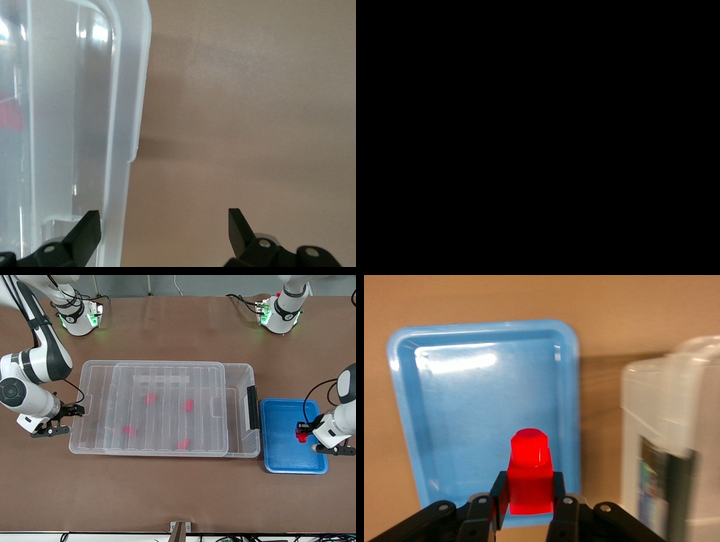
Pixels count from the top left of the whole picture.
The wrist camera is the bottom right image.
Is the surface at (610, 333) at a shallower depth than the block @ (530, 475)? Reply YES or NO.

NO

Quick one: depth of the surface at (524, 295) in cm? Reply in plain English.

About 31.0 centimetres from the camera.

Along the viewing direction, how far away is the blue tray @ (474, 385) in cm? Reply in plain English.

33.4 centimetres.

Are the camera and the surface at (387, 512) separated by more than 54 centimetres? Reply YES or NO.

NO

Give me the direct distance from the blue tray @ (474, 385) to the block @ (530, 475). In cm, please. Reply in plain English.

I'd say 23.1 centimetres.

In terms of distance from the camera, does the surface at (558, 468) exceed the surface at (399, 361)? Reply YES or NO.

YES

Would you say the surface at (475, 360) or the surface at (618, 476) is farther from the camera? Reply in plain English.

The surface at (618, 476) is the more distant one.

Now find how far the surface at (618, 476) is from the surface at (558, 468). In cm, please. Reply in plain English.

~11.6 centimetres

